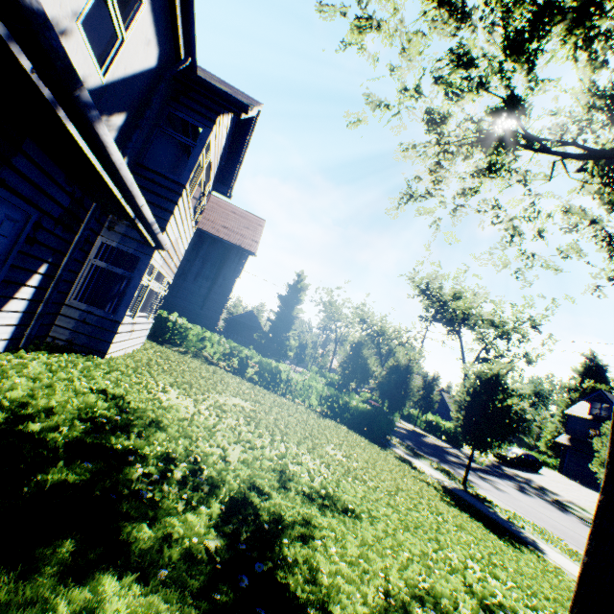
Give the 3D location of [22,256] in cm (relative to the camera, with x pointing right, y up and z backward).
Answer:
(-426, 75, -459)

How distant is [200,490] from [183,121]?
9.48 meters

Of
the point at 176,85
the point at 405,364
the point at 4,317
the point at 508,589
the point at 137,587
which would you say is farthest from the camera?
the point at 405,364

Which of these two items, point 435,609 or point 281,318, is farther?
point 281,318

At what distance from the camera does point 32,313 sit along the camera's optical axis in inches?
215

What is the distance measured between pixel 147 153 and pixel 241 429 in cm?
667

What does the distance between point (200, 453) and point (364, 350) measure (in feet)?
84.7

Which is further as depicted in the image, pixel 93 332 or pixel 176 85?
pixel 176 85

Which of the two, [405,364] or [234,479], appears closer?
[234,479]

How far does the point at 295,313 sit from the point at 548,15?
37.0 m

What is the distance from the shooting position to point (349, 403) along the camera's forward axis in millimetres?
18281

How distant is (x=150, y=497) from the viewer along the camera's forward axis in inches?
117

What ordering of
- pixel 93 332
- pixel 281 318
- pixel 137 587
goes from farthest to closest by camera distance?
pixel 281 318
pixel 93 332
pixel 137 587

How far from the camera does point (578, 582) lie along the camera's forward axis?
18.6 feet

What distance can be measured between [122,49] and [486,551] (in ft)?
39.9

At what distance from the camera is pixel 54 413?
11.3ft

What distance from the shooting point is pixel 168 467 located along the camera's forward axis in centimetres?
361

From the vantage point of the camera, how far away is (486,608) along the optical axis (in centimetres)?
401

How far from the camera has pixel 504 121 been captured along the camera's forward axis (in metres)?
10.3

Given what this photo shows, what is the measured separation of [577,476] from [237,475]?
150 ft

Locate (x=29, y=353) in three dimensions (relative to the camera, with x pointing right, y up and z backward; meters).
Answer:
(-4.88, -0.82, -5.39)

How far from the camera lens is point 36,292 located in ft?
17.5

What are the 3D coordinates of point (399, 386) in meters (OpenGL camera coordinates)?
(6.55, -5.60, -21.72)
